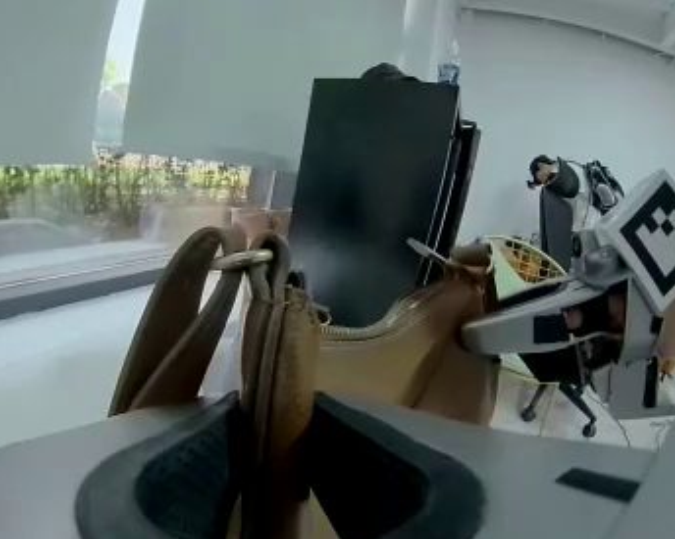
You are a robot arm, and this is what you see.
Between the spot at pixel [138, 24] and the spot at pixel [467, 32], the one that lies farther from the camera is the spot at pixel [467, 32].
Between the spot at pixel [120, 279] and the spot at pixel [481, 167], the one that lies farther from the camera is the spot at pixel [481, 167].
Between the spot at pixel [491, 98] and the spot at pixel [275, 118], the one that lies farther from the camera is the spot at pixel [491, 98].
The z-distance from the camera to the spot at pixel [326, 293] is 31.0 inches.
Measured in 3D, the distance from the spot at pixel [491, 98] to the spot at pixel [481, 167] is 26.5 inches.
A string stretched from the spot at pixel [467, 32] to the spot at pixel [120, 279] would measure 137.9 inches.
